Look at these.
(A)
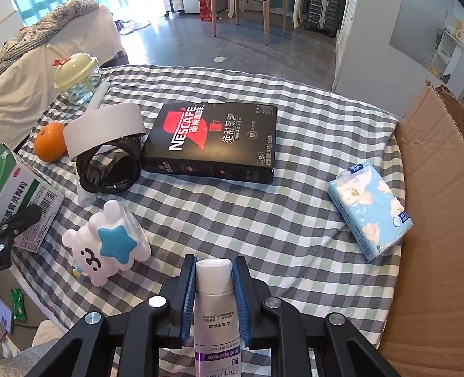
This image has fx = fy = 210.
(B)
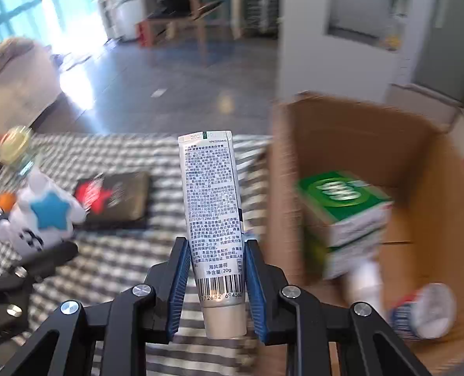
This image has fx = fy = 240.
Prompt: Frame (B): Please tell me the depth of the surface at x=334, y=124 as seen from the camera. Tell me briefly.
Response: The surface at x=334, y=124 appears at a camera distance of 11.2in.

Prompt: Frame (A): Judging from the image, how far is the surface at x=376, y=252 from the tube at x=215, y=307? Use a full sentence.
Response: Measured in 3D, the distance from the surface at x=376, y=252 to the tube at x=215, y=307 is 4.9in.

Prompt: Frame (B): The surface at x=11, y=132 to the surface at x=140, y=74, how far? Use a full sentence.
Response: Measured point to point, the surface at x=11, y=132 and the surface at x=140, y=74 are 61.6in apart.

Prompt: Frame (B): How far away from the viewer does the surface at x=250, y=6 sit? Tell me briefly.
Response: The depth of the surface at x=250, y=6 is 69.0in.

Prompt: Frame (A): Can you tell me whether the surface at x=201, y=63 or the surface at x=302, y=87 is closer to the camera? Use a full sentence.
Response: When the surface at x=201, y=63 and the surface at x=302, y=87 are compared by distance to the camera, the closer is the surface at x=302, y=87.

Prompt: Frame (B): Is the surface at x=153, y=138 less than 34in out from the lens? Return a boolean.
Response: true

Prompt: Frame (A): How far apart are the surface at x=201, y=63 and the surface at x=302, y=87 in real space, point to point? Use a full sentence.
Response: The real-world distance between the surface at x=201, y=63 and the surface at x=302, y=87 is approximately 49.4in.

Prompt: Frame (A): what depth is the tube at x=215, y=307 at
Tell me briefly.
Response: The camera depth at the tube at x=215, y=307 is 3.8in.

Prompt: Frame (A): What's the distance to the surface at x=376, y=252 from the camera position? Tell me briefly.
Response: The surface at x=376, y=252 lies at roughly 5.1in from the camera.

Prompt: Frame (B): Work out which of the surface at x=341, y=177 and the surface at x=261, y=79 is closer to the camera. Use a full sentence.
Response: Of the surface at x=341, y=177 and the surface at x=261, y=79, nearest the camera position is the surface at x=341, y=177.

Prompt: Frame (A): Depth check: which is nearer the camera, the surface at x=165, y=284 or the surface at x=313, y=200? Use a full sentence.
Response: Of the surface at x=165, y=284 and the surface at x=313, y=200, the one in front from the camera's view is the surface at x=165, y=284.

